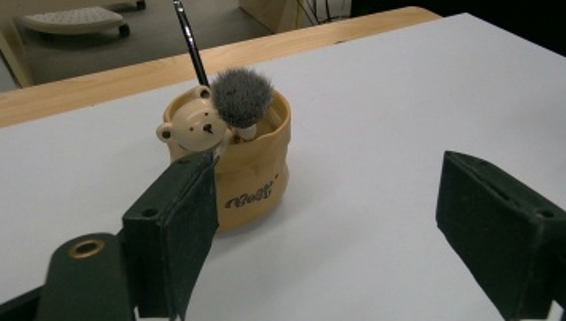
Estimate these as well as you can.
Input: Pick the farther one: the fluffy grey brush at (242, 97) or the thin black-handled brush at (188, 34). Reply in plain English.
Output: Between the fluffy grey brush at (242, 97) and the thin black-handled brush at (188, 34), the object deeper in the scene is the thin black-handled brush.
Input: Does the camera see the spot at pixel (458, 91) at a greater distance than the cup at (250, 178)?
Output: yes
Input: Distance of the spot at pixel (46, 116) from the lens? Reply in plain English.
Output: Measured from the camera, the spot at pixel (46, 116) is 348 millimetres away.
Input: Which is farther away in this picture, the spot at pixel (264, 45) or the spot at pixel (453, 259)? Reply in plain English.
Output: Looking at the spot at pixel (264, 45) and the spot at pixel (453, 259), the one further back is the spot at pixel (264, 45).
Input: depth of the spot at pixel (283, 21) relative to the spot at pixel (426, 159), how much more
Reply in plain English.
Output: Along the optical axis, the spot at pixel (283, 21) is offset behind the spot at pixel (426, 159) by 1460 millimetres.
Input: How far is the spot at pixel (410, 115) from me, looking through this camera? Reply in plain English.
Output: Looking through the camera, the spot at pixel (410, 115) is about 357 millimetres away.
Input: How far are the thin black-handled brush at (188, 34) and the cup at (250, 178) from each other? Reply in plain English.
Output: distance from the thin black-handled brush at (188, 34) to the cup at (250, 178) is roughly 100 millimetres
Input: Please compute the straight-line distance between the fluffy grey brush at (242, 97) and the spot at pixel (453, 259). Reply in plain English.
Output: A straight line from the fluffy grey brush at (242, 97) to the spot at pixel (453, 259) would be 193 millimetres long.
